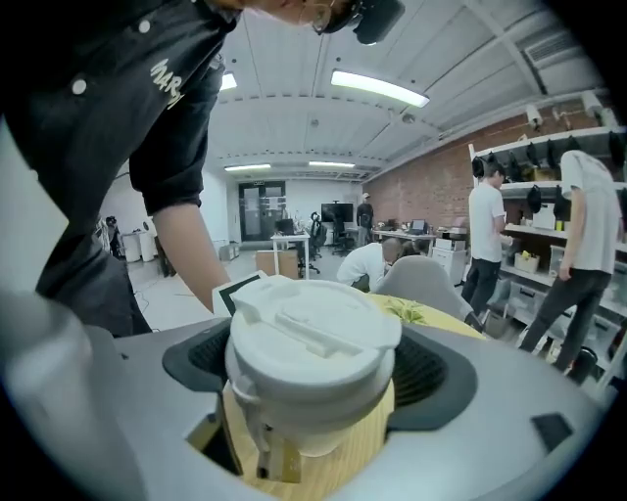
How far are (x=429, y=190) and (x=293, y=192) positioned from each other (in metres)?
4.042

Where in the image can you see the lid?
(312, 329)

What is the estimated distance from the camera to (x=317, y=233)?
105.82 inches

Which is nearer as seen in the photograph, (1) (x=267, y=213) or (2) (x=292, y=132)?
(2) (x=292, y=132)

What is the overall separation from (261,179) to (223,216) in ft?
6.142

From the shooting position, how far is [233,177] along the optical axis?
459.4cm

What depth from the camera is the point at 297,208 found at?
5.107m

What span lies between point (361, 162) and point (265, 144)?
8.417ft

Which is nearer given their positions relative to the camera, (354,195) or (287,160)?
(287,160)

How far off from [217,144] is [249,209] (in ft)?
8.811

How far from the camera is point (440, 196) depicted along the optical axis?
86.57 inches

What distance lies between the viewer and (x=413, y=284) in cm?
63.1

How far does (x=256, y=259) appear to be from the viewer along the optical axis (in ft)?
7.951

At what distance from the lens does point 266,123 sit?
2223 mm

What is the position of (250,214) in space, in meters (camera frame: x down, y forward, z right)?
(-1.203, 5.171, -2.267)

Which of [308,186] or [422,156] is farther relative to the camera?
[308,186]

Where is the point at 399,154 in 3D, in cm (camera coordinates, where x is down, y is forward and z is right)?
(-238.8, 310.8, 222.5)

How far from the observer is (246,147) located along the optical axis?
3.008 m
